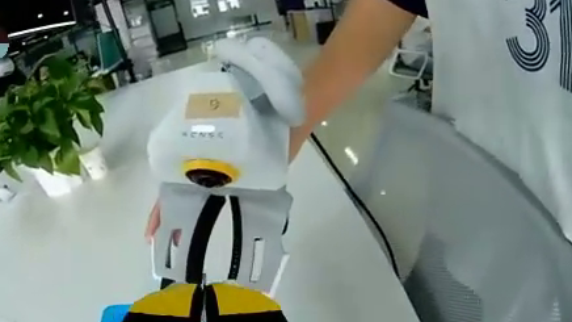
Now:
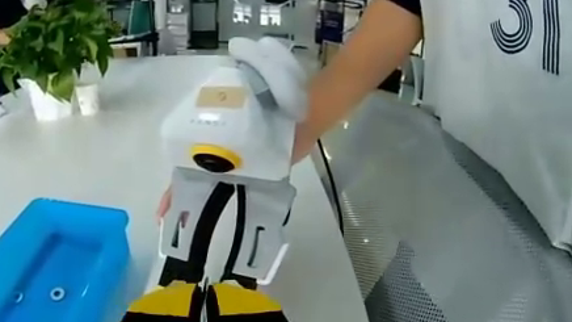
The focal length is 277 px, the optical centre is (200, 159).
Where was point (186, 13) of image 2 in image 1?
[147, 23]
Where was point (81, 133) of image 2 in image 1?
[98, 200]
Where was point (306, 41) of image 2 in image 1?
[269, 15]
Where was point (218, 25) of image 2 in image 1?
[180, 25]
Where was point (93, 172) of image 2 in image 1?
[135, 246]
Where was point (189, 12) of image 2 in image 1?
[149, 21]
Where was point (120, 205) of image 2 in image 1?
hidden
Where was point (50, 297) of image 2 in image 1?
out of view
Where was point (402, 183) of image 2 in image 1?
[421, 183]
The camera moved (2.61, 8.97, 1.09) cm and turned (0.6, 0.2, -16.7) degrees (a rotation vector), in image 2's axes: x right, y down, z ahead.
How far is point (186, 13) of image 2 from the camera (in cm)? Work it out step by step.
In image 1: (147, 23)
Lens distortion: too large to triangulate
Depth by eye ≈ 503.6 cm
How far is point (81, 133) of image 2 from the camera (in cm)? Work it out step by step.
In image 1: (98, 200)
Lens distortion: too large to triangulate
Depth by eye ≈ 56.9 cm
